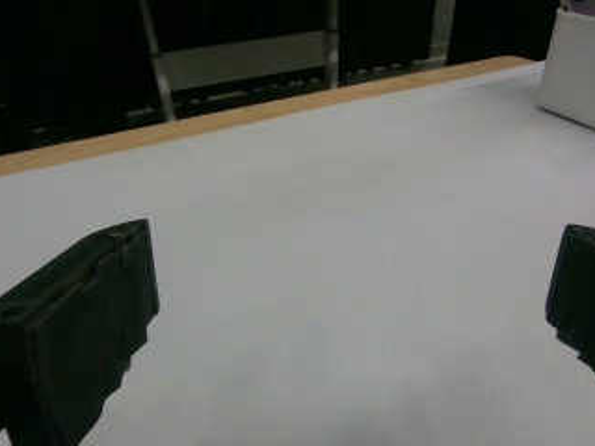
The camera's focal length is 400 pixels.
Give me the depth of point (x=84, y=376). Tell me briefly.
Roughly 6.6 centimetres.
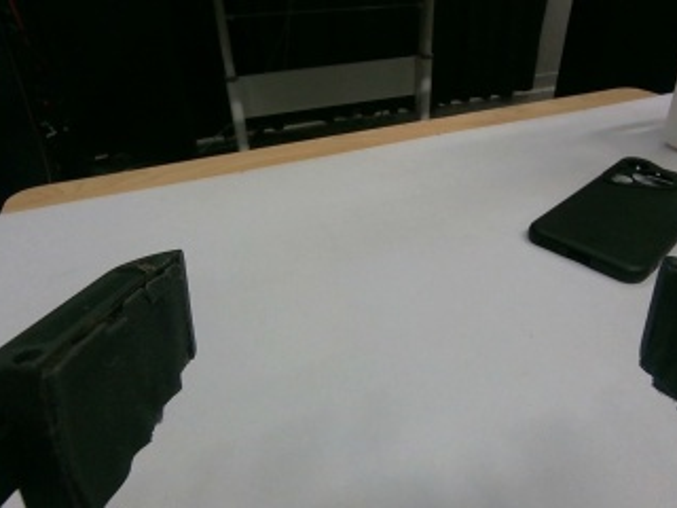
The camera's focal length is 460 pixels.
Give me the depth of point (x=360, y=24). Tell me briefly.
Roughly 179.4 centimetres.
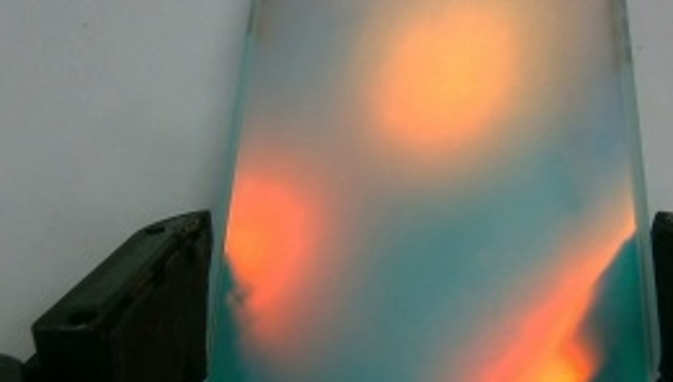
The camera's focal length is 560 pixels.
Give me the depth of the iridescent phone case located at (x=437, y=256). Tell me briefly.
Roughly 8.1 centimetres.
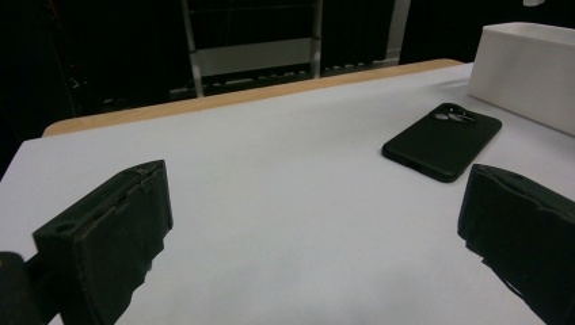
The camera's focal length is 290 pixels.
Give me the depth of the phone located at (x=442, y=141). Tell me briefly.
Roughly 31.1 centimetres.
